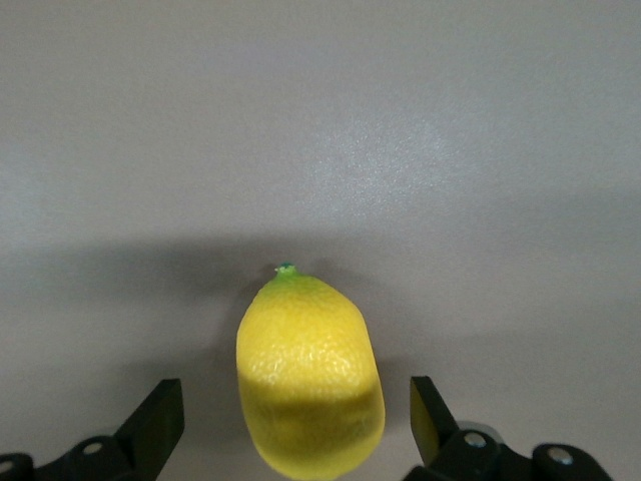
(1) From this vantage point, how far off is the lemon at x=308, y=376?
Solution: 136 millimeters
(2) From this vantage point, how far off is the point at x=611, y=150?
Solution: 193 millimeters
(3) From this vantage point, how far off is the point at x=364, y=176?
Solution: 191 millimeters
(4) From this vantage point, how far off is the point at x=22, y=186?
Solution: 187 millimeters
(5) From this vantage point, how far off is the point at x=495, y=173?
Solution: 192 millimeters
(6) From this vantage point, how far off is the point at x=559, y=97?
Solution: 190 millimeters
